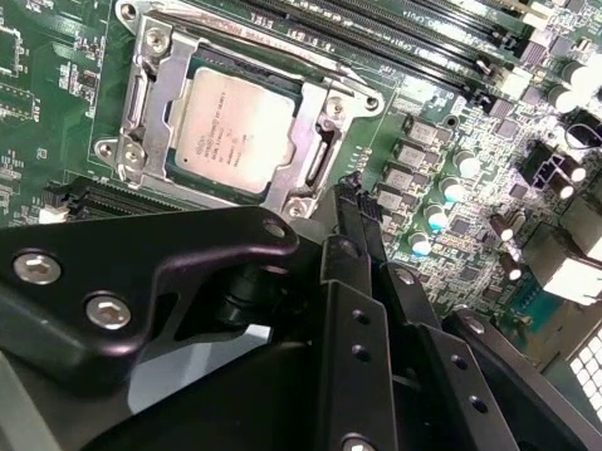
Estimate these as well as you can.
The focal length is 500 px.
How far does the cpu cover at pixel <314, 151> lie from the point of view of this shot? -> 19.6 cm
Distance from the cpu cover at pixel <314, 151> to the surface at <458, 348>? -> 11.6 cm
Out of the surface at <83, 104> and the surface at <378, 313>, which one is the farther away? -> The surface at <83, 104>
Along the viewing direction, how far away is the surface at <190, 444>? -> 6.3 cm
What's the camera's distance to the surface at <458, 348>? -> 9.6 cm
